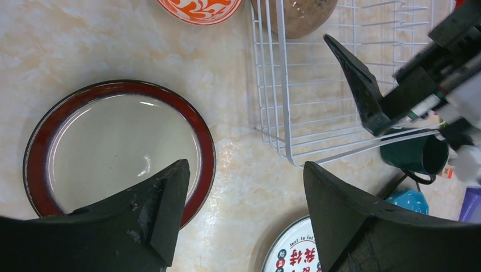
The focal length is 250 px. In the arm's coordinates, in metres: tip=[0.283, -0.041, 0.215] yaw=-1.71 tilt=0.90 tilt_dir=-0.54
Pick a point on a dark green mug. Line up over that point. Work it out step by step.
Dark green mug: pixel (418, 155)
Where the gripper would land: (179, 142)
Offset right in the picture ~ 0.402 m
Offset up in the picture ~ -0.031 m
Picture right, in the arm's axes = (cos(yaw), sin(yaw)) = (cos(-1.71), sin(-1.71)) = (-0.139, -0.990)
Picture up, in the arm's axes = (-sin(yaw), cos(yaw)) = (0.990, -0.139)
Move = offset right * picture right + offset up * picture up = 0.402 * (-0.139, -0.990) + (-0.031) * (0.990, -0.139) = (-0.087, -0.394) m
Target = tip + move = (0.283, -0.041) + (-0.087, -0.394) = (0.196, -0.435) m
Length of the move = sqrt((-0.087)**2 + (-0.394)**2) = 0.403 m
Lined up to begin with (within 0.02 m)? 0.403 >= 0.02, so no
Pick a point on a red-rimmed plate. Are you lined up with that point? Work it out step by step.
Red-rimmed plate: pixel (122, 127)
Where the gripper would land: (179, 142)
Offset right in the picture ~ -0.067 m
Offset up in the picture ~ 0.020 m
Picture right, in the arm's axes = (cos(yaw), sin(yaw)) = (cos(-1.71), sin(-1.71)) = (-0.139, -0.990)
Picture up, in the arm's axes = (-sin(yaw), cos(yaw)) = (0.990, -0.139)
Move = offset right * picture right + offset up * picture up = -0.067 * (-0.139, -0.990) + 0.020 * (0.990, -0.139) = (0.029, 0.064) m
Target = tip + move = (0.283, -0.041) + (0.029, 0.064) = (0.312, 0.023) m
Length of the move = sqrt(0.029**2 + 0.064**2) = 0.070 m
Lined up (within 0.02 m)? 0.070 >= 0.02, so no
